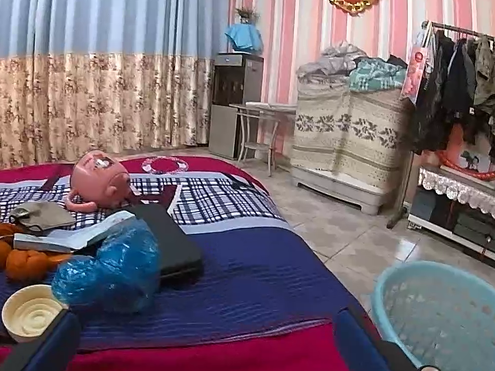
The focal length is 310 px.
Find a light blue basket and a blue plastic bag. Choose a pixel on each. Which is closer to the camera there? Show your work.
Light blue basket: at (451, 323), depth ≈ 32.7 cm
Blue plastic bag: at (122, 280), depth ≈ 22.9 cm
Compare the depths: 22.9 < 32.7
Answer: blue plastic bag
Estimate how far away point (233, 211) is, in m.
0.423
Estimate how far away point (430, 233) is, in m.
1.616
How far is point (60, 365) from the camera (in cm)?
8.5
